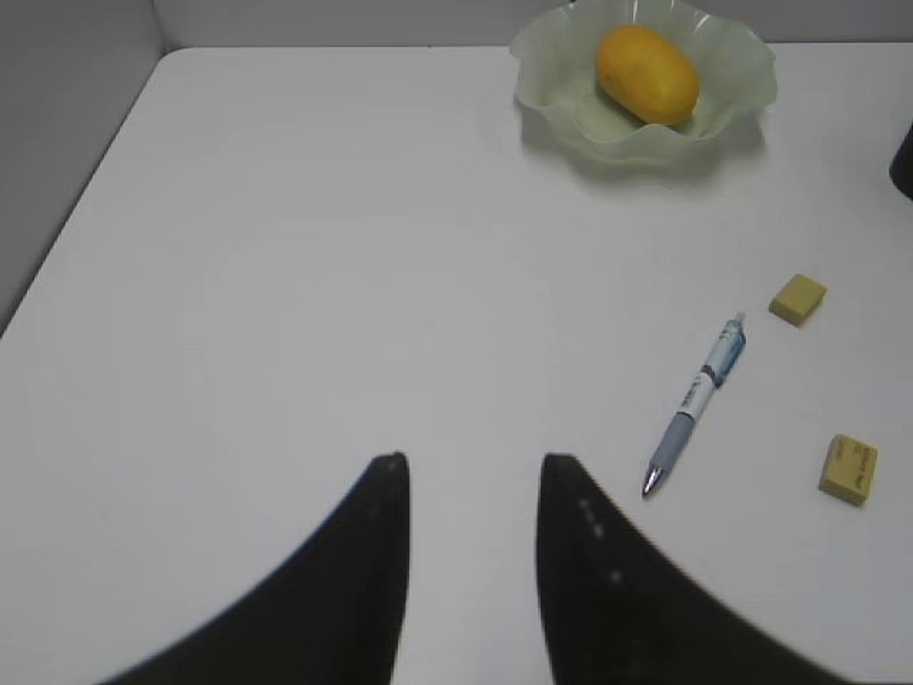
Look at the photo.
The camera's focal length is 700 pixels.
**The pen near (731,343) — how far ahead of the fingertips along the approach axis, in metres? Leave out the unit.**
0.298

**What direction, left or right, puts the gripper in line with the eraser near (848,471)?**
right

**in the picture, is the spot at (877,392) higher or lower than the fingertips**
higher

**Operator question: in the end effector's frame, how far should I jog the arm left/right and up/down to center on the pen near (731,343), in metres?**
right by 0.164, down by 0.097

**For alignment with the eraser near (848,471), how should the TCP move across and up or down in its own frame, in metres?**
right by 0.203, down by 0.138

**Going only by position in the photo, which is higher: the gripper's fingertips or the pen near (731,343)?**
the pen near (731,343)

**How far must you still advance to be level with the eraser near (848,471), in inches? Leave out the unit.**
8.7

